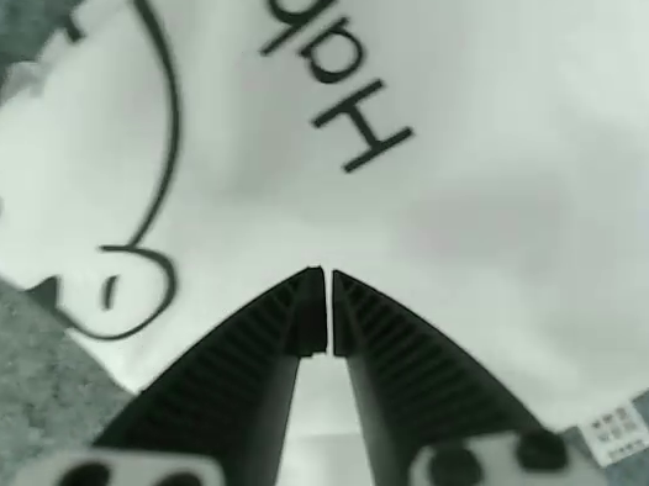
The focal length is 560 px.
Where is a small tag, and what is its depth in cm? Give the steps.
Position in the image: (618, 431)
Opposite edges: (588, 448), (644, 422)
Apparent size = √((644 - 588)² + (448 - 422)²) = 62 px
Real size ≈ 1.9 cm
Distance from the camera = focal length × real size / apparent size = 560 × 1.9 / 62 = 17.2 cm
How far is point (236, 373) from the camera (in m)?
0.097
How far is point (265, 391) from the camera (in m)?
0.094
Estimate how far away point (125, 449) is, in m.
0.080
